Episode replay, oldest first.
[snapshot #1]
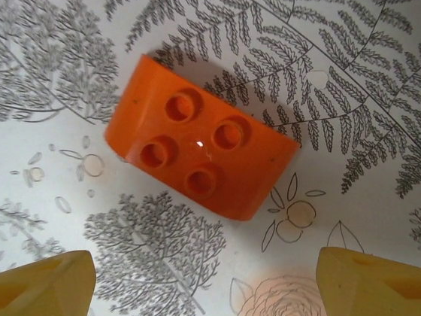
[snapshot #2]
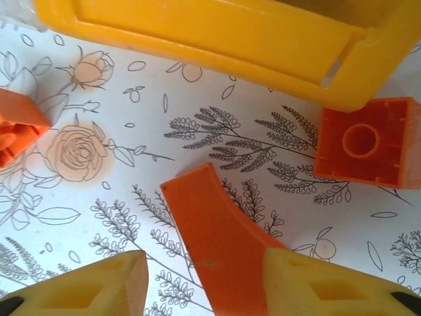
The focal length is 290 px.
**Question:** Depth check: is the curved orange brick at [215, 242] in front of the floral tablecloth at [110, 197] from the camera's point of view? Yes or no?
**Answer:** yes

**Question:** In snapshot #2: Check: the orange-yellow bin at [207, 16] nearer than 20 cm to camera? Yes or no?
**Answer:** yes

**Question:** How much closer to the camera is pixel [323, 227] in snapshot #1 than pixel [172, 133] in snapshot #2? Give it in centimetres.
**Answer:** 2.4 cm

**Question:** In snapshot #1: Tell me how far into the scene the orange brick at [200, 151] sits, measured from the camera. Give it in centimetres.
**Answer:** 9.0 cm

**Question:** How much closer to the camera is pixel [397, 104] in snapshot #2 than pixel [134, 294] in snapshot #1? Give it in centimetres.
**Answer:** 2.2 cm

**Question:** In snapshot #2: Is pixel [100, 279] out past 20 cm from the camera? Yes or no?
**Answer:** no

